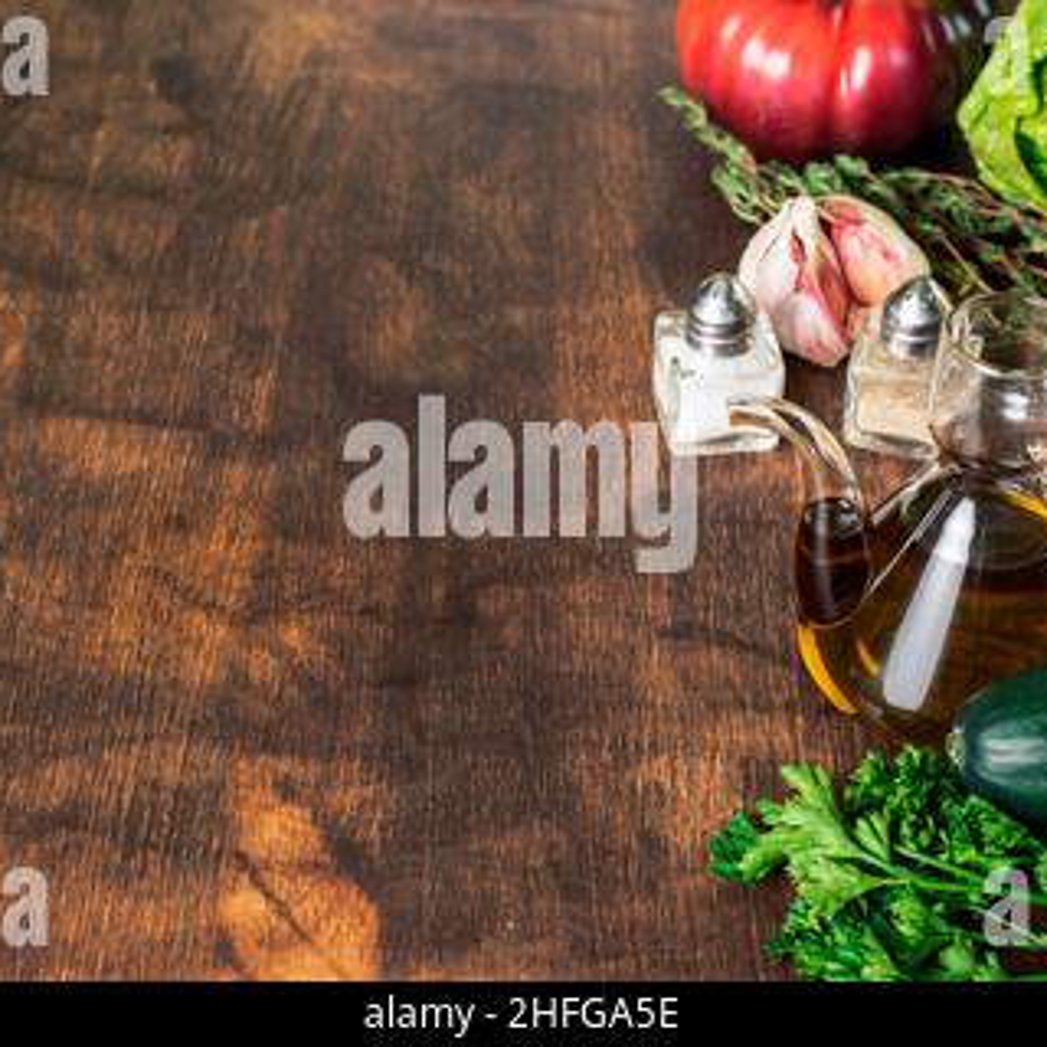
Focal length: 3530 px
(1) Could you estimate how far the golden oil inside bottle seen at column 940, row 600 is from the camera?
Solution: 101.3 centimetres
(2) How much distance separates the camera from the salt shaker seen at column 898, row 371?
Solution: 114.7 centimetres
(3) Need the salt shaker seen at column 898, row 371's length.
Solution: 5.8 centimetres
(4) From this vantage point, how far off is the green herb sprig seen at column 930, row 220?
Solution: 124.2 centimetres
